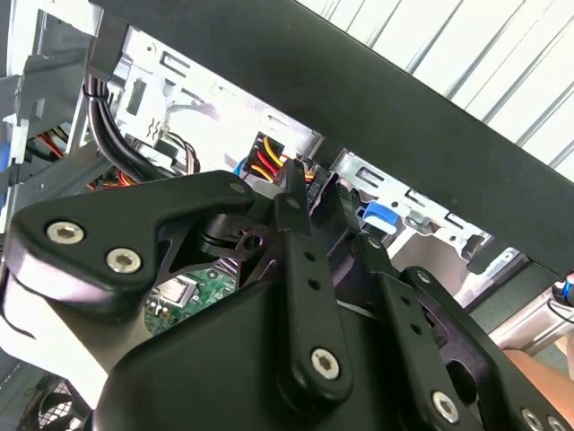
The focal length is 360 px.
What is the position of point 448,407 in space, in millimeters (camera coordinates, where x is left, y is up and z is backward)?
(-31, -37, -67)

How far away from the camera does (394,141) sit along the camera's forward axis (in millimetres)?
140

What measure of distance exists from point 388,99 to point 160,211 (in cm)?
9.3

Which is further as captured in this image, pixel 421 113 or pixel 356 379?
pixel 421 113

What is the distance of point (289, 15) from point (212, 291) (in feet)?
1.079

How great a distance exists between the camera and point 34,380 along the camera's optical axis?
360mm

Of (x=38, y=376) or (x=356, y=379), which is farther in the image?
(x=38, y=376)

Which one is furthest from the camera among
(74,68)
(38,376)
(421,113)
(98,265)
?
(38,376)

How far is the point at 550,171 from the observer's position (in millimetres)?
141

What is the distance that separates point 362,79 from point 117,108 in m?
0.204

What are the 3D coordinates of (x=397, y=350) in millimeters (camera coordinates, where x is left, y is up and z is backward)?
(-25, -30, -78)

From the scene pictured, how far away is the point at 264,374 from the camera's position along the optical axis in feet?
0.213

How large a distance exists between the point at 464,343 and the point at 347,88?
3.67 inches

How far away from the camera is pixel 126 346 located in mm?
66

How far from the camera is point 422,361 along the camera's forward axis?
7.5 centimetres

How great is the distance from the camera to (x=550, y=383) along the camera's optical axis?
15.18 inches

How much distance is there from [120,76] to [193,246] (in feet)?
0.832

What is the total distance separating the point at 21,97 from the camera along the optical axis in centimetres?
15.2

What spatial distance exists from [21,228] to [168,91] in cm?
20.9

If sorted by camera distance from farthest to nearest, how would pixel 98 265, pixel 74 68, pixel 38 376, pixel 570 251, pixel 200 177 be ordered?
pixel 38 376 → pixel 74 68 → pixel 570 251 → pixel 200 177 → pixel 98 265

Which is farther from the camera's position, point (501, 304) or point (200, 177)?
point (501, 304)

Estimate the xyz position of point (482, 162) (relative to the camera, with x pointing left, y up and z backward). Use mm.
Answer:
(-78, 21, -141)

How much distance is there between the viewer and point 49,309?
66 mm
